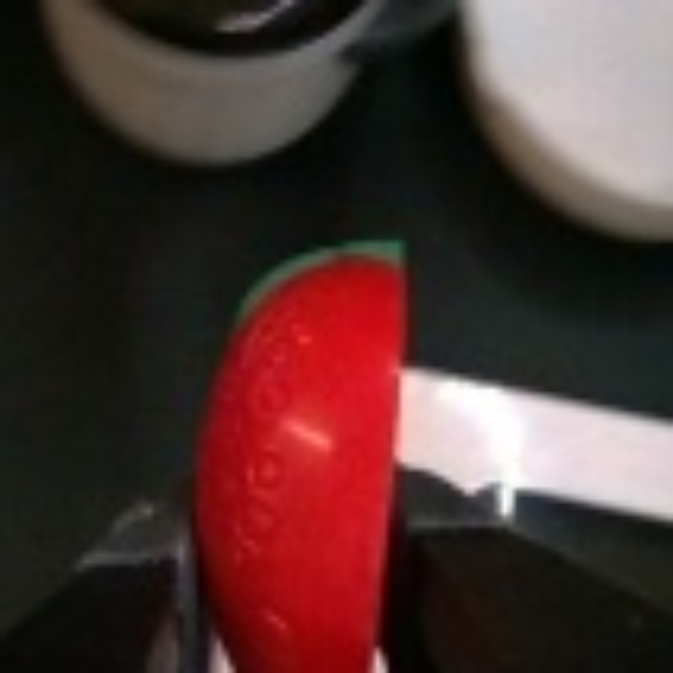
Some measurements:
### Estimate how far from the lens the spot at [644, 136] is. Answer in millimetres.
335 millimetres

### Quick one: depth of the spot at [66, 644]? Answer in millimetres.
93 millimetres

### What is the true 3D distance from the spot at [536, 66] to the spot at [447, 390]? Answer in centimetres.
9.3 centimetres

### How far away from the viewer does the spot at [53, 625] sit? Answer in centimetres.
9.6 centimetres

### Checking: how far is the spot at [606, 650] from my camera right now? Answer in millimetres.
91 millimetres

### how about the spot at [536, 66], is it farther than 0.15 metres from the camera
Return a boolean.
true

